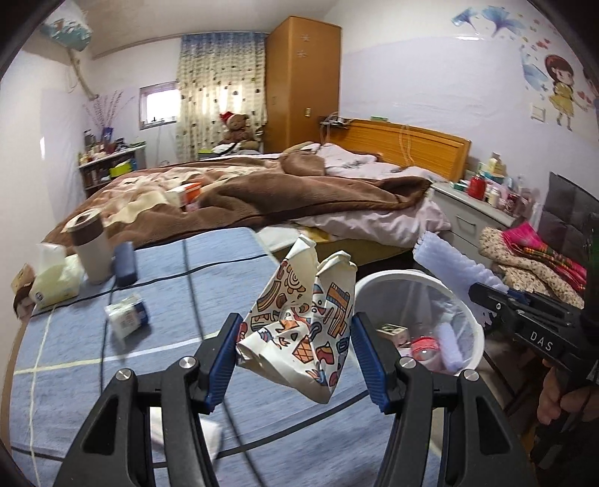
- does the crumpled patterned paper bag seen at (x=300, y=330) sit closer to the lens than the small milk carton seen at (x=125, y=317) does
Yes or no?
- Yes.
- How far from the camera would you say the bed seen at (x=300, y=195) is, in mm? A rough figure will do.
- 746 mm.
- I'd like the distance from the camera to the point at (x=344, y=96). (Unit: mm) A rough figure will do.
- 1784 mm.
